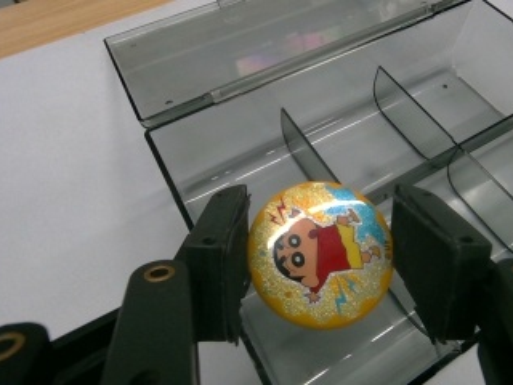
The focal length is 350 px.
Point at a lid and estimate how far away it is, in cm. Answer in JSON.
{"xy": [197, 58], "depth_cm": 22.0}
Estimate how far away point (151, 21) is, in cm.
24.0
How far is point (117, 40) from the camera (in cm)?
22.4
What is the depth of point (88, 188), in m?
0.18
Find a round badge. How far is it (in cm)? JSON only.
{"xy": [319, 241], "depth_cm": 8.6}
